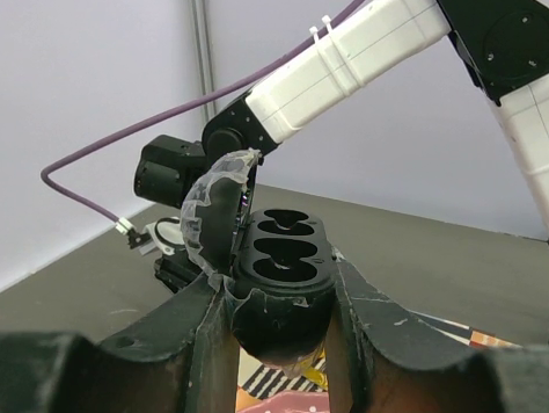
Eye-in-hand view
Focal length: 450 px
Is the surface at (202, 352) nearer the camera than the surface at (236, 208), or is it the reverse?

The surface at (202, 352).

The surface at (476, 56) further away than the surface at (272, 327)? True or false?

True.

Give the 3D distance separating the surface at (272, 327) and the surface at (187, 127). Use centimeters. A rough figure will do. Say it as you would aloud.

Ninety-five centimetres.

Which is farther out, the surface at (339, 53) or the surface at (187, 127)?

The surface at (187, 127).

How far from the camera would you say the surface at (433, 254) is in centimeters? A rough figure will do. Say it as you would aloud.

Seventy centimetres.

need distance the surface at (339, 53) to the surface at (433, 254)
Use centimeters. A rough figure will do. Say it as you would aloud.

Forty-three centimetres.

